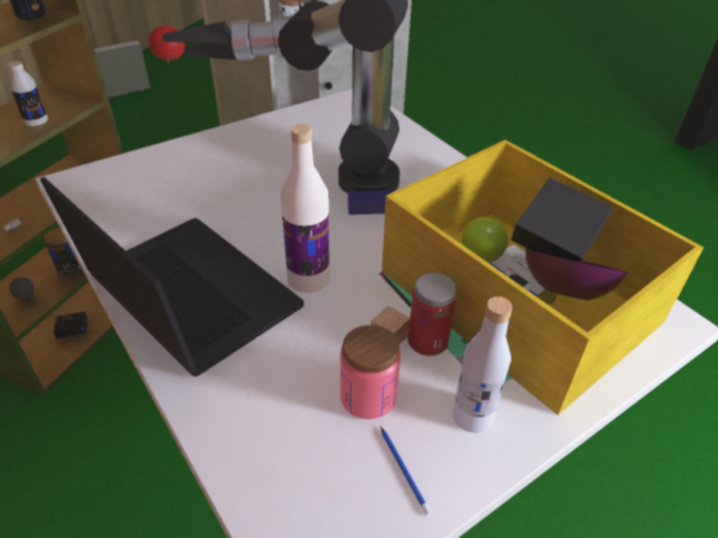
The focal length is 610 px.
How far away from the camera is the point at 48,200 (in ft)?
4.139

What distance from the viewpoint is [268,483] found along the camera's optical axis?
809 millimetres

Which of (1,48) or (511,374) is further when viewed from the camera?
(1,48)

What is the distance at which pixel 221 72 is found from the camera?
2.055 m

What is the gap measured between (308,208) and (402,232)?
0.541 ft

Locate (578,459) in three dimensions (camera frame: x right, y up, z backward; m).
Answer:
(0.597, -0.518, -1.639)

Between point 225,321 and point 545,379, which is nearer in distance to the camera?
point 545,379

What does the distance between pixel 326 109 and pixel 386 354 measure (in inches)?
36.59

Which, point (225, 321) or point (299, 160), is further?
point (225, 321)

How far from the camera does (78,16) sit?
1.496 meters

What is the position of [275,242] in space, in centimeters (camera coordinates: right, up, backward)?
(-16.0, 5.0, -117.5)

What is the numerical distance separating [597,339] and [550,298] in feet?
0.791

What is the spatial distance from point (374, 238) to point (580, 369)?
49.3 cm

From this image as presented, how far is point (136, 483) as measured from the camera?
1.578 metres

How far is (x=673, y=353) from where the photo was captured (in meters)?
0.983

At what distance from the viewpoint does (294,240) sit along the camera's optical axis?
3.282ft

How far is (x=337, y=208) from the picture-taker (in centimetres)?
126.0

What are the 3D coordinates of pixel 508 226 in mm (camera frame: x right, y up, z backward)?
(301, 85, -1221)

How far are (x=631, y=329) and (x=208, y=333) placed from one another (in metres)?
0.655

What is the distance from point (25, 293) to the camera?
1.692 metres

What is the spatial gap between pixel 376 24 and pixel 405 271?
427 mm

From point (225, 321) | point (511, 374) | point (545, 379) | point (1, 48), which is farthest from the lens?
point (1, 48)

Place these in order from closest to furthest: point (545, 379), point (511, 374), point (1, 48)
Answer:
point (545, 379) < point (511, 374) < point (1, 48)
